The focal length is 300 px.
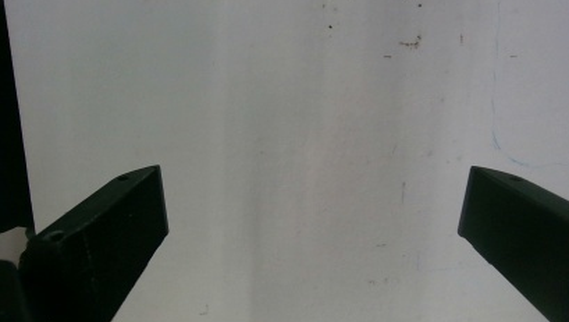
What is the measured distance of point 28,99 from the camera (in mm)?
176

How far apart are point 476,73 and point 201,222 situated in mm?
206

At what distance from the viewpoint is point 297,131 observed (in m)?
0.194

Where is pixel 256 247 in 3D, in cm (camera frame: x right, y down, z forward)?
(-1.8, 5.7, 20.1)

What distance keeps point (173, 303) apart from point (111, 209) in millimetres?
162

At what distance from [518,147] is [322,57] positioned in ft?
0.496

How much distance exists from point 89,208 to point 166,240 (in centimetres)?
13.8

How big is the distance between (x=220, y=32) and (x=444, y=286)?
231 millimetres

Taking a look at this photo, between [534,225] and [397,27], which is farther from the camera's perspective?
[397,27]

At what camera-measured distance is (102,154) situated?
185 mm

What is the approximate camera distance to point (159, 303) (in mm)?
200

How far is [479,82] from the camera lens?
0.201 m

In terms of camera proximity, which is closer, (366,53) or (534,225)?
(534,225)

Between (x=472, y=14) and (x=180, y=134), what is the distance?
0.664ft

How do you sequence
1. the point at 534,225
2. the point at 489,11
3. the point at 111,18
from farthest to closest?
the point at 489,11, the point at 111,18, the point at 534,225

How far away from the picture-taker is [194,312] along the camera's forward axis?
0.667 feet

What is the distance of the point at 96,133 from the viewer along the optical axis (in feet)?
0.599

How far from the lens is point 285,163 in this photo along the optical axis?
196mm

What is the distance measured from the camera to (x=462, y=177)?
209 millimetres

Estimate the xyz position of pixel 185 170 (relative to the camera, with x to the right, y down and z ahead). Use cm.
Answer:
(-6.2, 0.6, 19.1)

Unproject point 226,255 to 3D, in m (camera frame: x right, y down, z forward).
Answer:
(-0.039, 0.063, 0.200)

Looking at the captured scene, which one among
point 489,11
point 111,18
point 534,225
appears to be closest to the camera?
point 534,225
